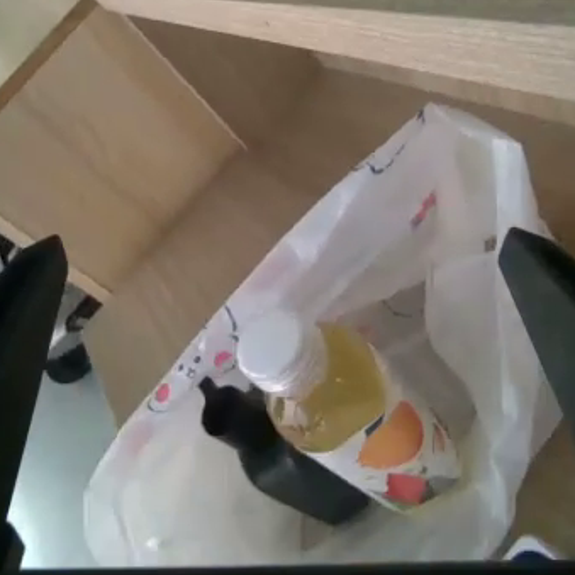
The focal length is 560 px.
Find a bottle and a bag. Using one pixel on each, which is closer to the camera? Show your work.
Bottle: pixel (350, 418), depth ~ 27.2 cm
Bag: pixel (380, 265), depth ~ 34.2 cm
Depths: 27.2 < 34.2
Answer: bottle
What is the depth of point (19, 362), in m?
0.096
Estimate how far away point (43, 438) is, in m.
1.862
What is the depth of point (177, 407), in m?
0.345
